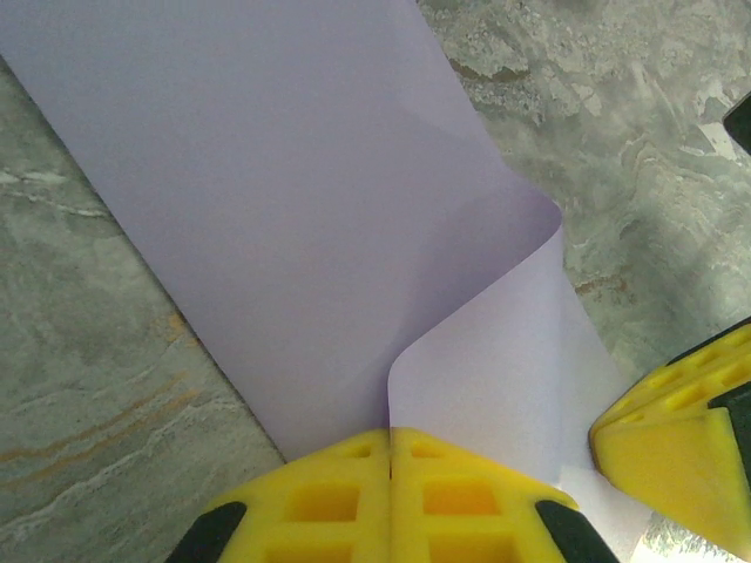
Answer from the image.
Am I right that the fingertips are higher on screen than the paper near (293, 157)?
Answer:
No.
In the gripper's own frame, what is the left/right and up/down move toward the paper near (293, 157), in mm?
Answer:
Left by 21 millimetres, then up by 53 millimetres.
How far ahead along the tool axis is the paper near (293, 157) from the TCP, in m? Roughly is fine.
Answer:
Approx. 0.03 metres.
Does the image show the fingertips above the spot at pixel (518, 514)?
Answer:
Yes.
